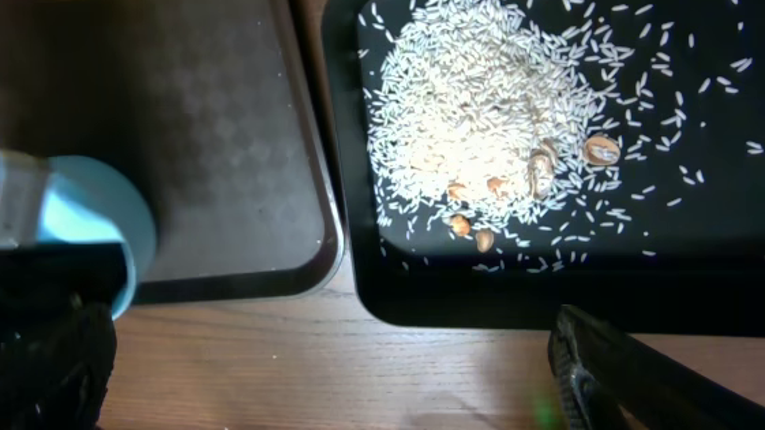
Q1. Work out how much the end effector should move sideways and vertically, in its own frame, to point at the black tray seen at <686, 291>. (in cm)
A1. 19.7cm to the right / 8.3cm down

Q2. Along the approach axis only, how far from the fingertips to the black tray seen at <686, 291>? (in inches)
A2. 4.8in

